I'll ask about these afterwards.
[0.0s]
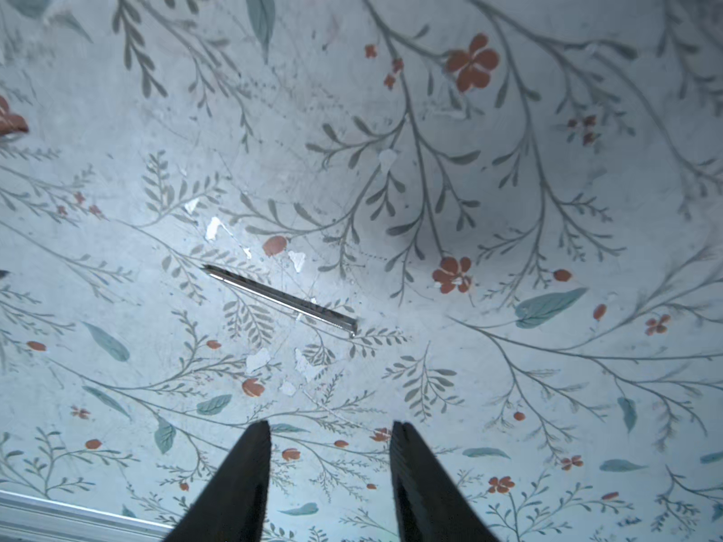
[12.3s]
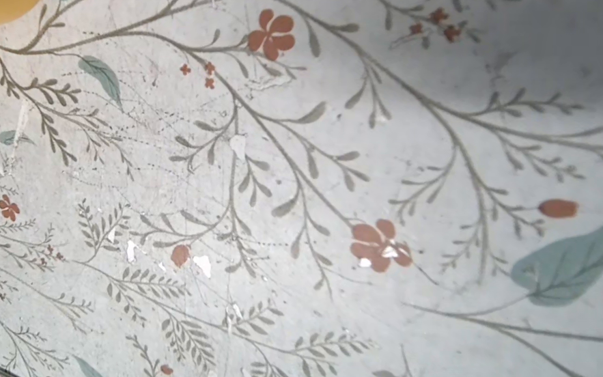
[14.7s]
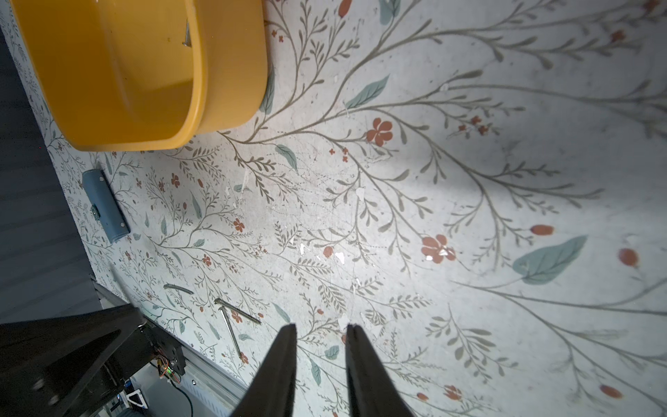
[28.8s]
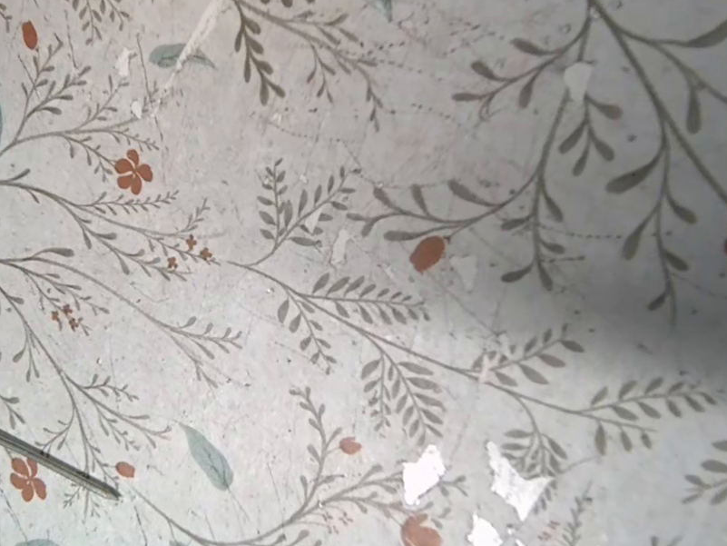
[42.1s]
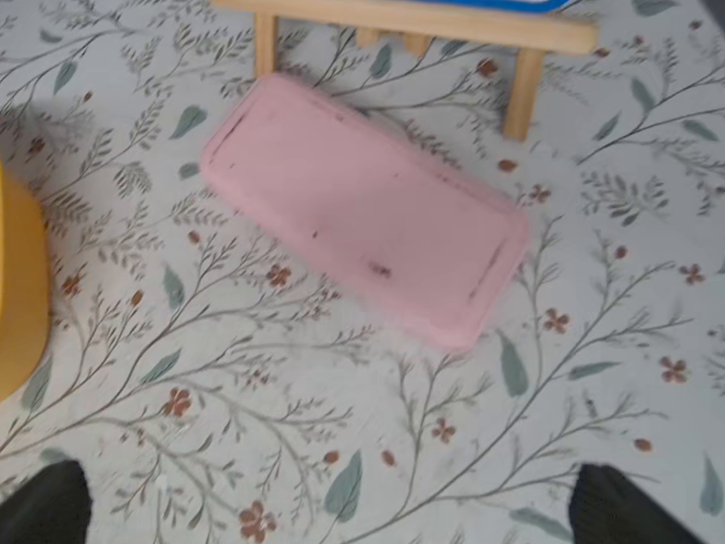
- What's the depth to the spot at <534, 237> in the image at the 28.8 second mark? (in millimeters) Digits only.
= 175
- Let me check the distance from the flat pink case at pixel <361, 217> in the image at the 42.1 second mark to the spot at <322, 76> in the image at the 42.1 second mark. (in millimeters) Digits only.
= 130
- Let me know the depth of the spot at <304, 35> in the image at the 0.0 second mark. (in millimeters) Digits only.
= 96
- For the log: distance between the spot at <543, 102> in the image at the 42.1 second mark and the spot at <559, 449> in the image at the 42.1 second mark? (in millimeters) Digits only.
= 210
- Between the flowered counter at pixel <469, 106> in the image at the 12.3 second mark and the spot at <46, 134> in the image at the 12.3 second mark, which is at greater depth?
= spot at <46, 134> in the image at the 12.3 second mark
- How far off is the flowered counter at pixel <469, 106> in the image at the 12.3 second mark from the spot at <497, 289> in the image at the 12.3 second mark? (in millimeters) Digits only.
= 56
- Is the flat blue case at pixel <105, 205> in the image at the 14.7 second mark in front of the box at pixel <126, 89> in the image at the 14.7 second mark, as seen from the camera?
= no
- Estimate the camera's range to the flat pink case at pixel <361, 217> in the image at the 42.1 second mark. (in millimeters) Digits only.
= 307
